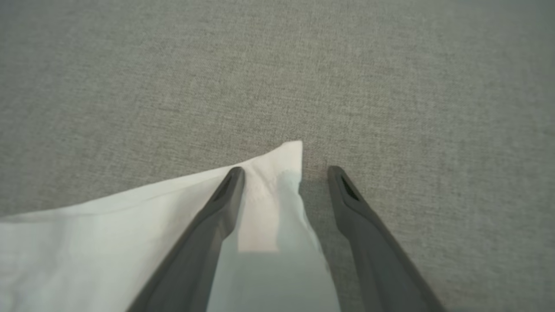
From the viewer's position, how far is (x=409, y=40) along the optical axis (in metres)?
0.118

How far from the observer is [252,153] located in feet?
0.344

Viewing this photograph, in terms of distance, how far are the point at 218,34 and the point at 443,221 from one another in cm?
15.3

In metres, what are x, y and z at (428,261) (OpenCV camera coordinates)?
(0.067, 0.047, 0.092)

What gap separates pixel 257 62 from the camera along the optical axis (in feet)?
0.392

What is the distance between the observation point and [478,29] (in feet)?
0.390

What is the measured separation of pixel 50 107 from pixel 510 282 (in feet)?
0.823

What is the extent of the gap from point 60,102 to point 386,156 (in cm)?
18.3

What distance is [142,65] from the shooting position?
122 millimetres

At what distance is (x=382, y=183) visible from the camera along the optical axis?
0.101 meters

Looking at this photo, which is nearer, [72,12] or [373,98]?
[373,98]

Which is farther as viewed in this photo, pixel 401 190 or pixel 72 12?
pixel 72 12

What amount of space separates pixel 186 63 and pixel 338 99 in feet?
0.287

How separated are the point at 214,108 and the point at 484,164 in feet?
0.449

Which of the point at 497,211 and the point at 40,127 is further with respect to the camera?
the point at 40,127

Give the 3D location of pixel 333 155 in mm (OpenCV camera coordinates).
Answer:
(28, 0, 105)

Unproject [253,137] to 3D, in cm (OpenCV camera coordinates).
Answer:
(-1.1, -0.9, 10.8)

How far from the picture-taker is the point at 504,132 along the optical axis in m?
0.102

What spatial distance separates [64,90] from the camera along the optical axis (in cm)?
12.0

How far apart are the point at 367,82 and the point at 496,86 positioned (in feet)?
0.228

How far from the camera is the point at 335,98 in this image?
0.112 metres
